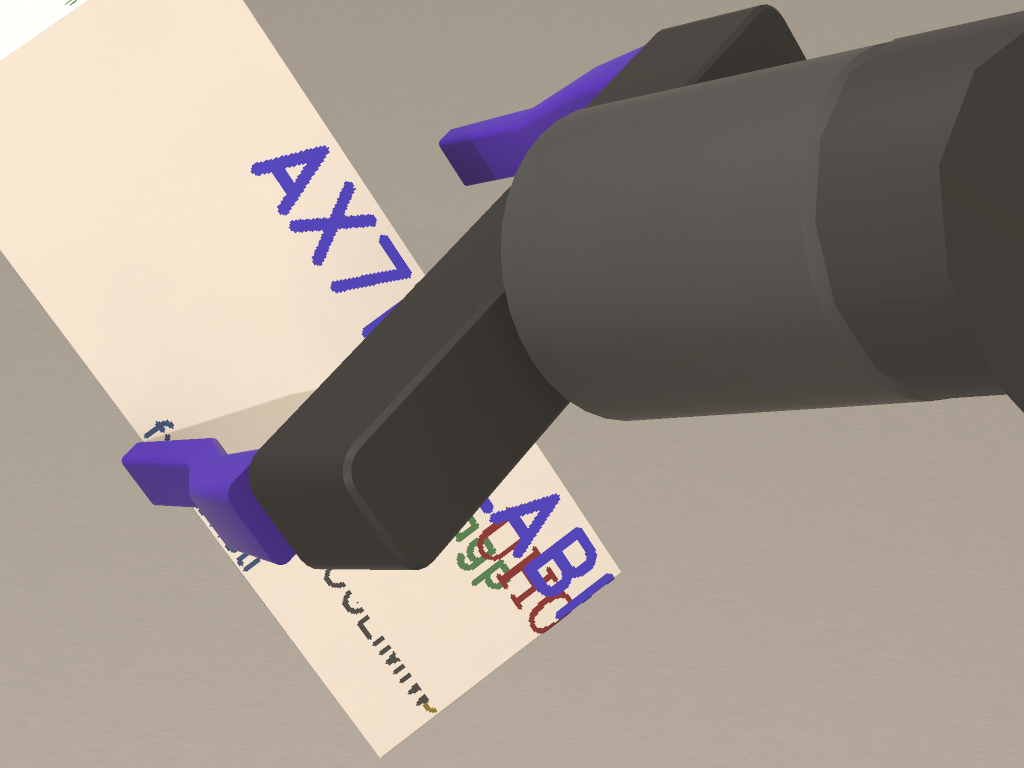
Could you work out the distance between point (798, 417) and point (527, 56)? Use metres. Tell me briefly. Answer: roughly 0.68m
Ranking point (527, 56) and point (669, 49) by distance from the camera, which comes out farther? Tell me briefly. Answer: Point (527, 56) is the more distant one.
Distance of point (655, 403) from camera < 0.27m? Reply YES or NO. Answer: NO.
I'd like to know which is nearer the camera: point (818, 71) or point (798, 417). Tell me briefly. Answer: Point (818, 71) is closest.
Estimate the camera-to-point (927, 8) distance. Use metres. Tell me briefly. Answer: The depth is 2.55m.
